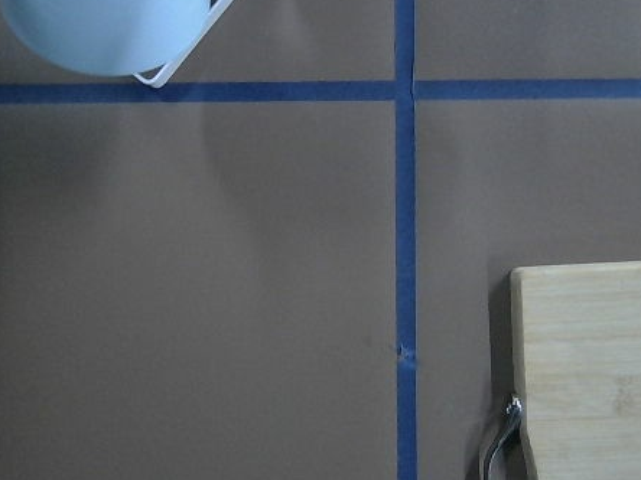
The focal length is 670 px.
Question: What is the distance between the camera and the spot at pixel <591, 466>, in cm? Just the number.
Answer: 32.2

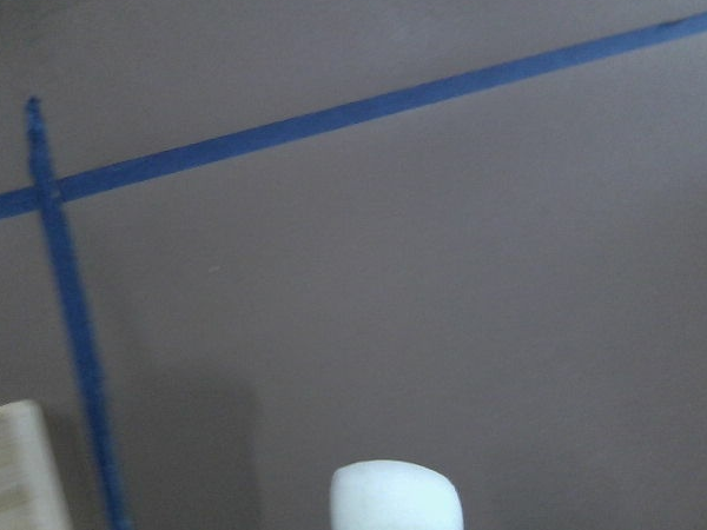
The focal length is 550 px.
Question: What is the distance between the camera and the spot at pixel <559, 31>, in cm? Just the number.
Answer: 26.8

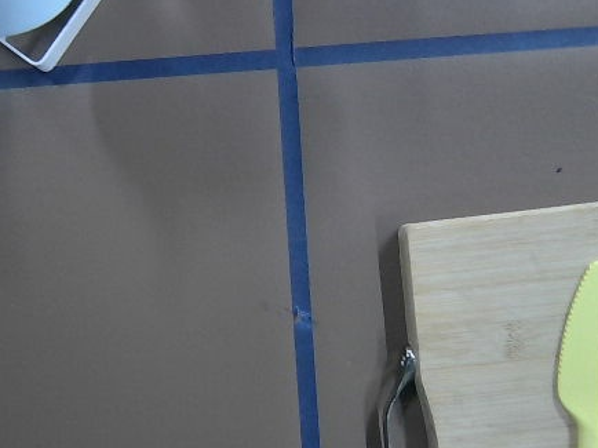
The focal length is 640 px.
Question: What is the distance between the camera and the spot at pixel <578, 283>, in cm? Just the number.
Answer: 32.6

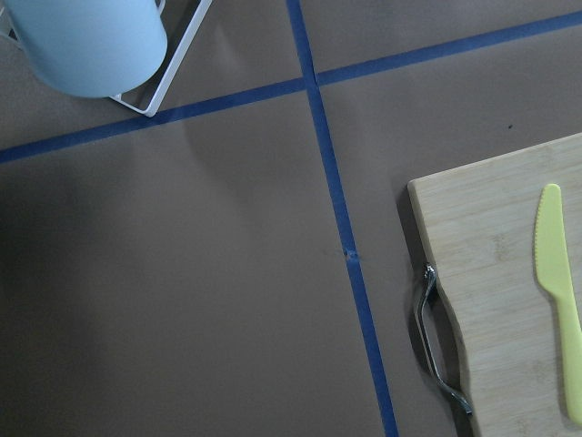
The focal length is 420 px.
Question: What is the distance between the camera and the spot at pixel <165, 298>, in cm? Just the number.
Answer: 32.0

